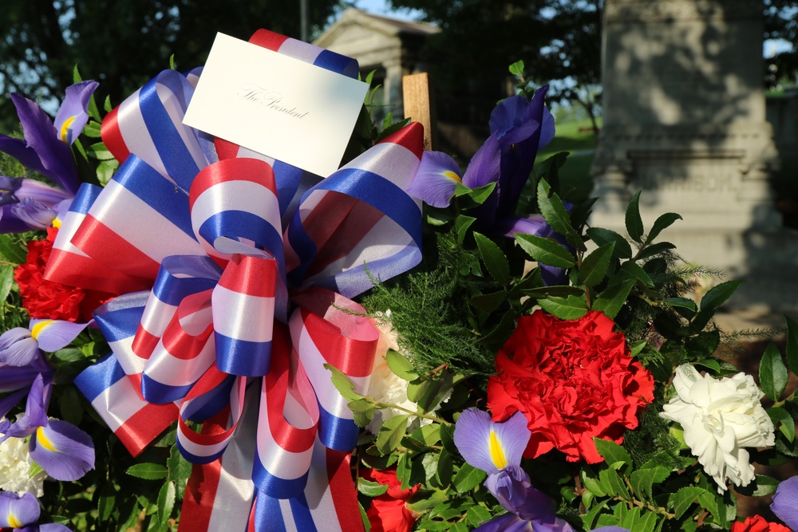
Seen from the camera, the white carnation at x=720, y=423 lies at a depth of 553 millimetres.
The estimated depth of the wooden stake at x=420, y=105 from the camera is 676 millimetres.
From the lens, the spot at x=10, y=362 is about 652 millimetres away.
